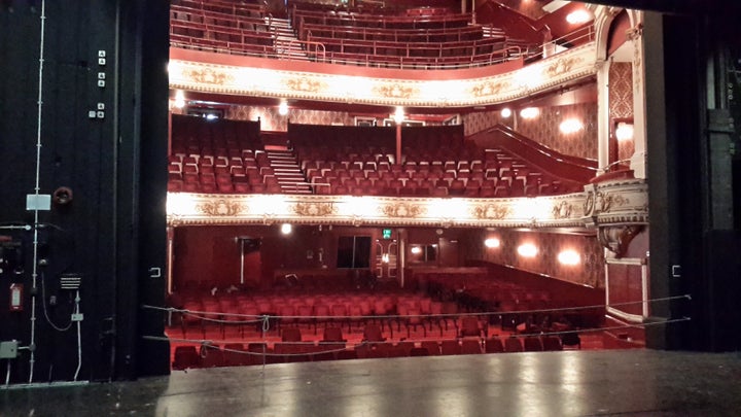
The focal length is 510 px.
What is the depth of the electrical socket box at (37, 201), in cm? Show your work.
Endpoints: (25, 202), (51, 202)
Real size ~ 20.4 cm
Apparent size = 51 - 25 = 26 px
Depth = focal length * real size / apparent size = 510 * 20.4 / 26 = 400.2 cm
